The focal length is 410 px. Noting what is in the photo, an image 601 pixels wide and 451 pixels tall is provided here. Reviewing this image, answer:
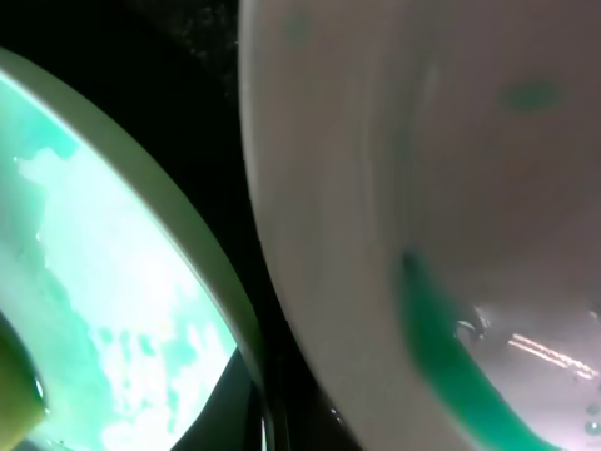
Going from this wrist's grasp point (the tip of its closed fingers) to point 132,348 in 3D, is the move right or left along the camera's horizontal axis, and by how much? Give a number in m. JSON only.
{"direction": "left", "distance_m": 0.038}

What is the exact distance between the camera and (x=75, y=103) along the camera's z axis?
83 millimetres

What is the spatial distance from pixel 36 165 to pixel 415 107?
3.44 inches

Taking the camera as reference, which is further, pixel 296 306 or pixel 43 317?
pixel 43 317

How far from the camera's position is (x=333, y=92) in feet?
0.237

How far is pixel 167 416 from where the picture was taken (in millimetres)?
119

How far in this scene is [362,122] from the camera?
2.91 inches

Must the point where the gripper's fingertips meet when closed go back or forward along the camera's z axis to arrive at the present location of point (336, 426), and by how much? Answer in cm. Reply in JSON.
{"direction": "back", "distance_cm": 3.6}

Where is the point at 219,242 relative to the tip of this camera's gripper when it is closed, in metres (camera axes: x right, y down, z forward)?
(-0.009, -0.031, -0.004)

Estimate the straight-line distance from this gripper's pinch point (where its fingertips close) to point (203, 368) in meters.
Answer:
0.019

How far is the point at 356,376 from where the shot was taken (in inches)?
3.35

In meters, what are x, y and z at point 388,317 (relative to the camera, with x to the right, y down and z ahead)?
(0.017, 0.018, 0.083)

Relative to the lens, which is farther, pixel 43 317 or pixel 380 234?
pixel 43 317

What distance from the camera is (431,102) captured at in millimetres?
70

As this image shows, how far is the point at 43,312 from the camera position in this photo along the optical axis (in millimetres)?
117

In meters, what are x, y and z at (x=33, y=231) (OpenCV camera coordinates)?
(-0.073, 0.002, 0.104)

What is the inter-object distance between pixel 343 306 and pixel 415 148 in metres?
0.033

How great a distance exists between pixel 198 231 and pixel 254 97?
30 mm

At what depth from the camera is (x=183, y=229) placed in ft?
0.271

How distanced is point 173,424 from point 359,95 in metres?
0.107

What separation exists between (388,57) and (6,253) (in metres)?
0.115

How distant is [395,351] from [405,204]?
30 mm

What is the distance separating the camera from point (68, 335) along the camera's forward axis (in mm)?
117

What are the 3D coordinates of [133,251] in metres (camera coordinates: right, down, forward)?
(-0.041, 0.006, 0.096)

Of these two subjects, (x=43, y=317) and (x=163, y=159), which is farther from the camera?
(x=43, y=317)
